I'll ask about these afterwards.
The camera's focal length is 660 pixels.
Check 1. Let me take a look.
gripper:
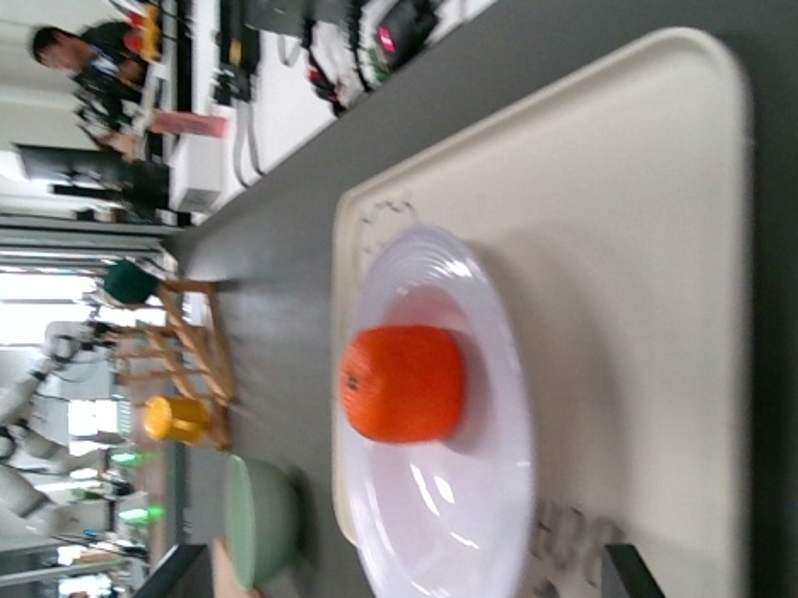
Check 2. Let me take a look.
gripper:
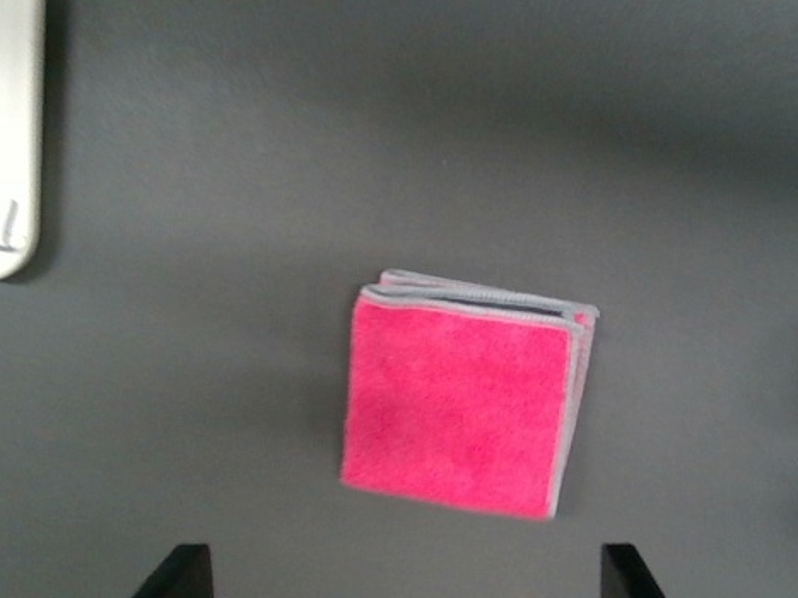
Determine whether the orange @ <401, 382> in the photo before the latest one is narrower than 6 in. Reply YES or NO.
YES

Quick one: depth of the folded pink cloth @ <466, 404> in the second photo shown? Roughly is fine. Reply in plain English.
Somewhere near 14 in.

